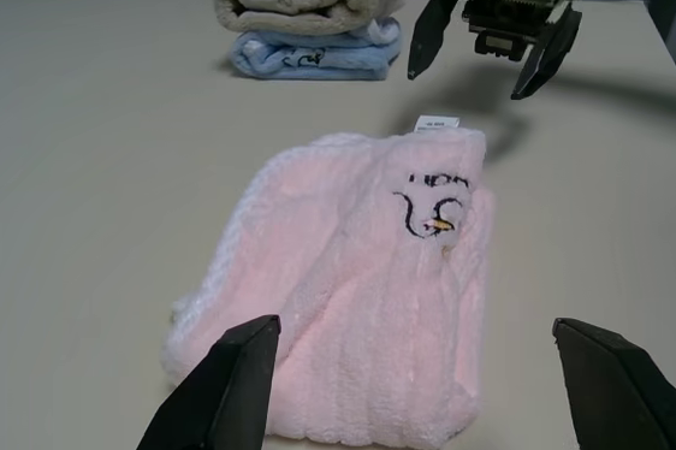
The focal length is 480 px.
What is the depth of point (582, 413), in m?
0.103
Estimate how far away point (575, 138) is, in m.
0.357
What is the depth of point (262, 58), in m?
0.448
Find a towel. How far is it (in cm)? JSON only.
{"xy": [365, 305], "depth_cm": 19.1}
